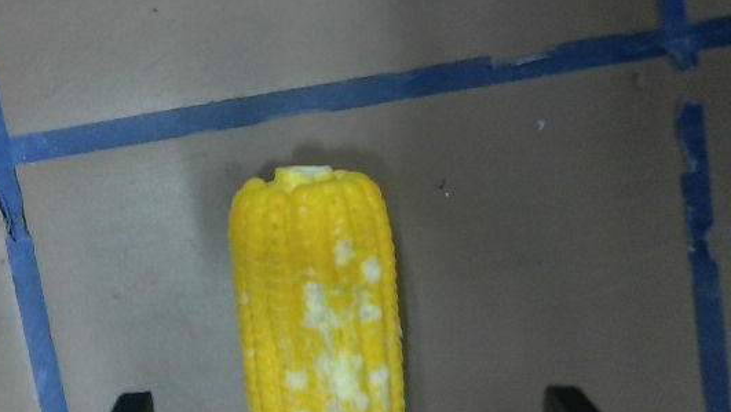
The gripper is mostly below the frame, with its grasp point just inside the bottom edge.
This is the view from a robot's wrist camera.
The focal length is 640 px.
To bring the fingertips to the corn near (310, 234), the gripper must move one centimetre left, four centimetres up and three centimetres forward.
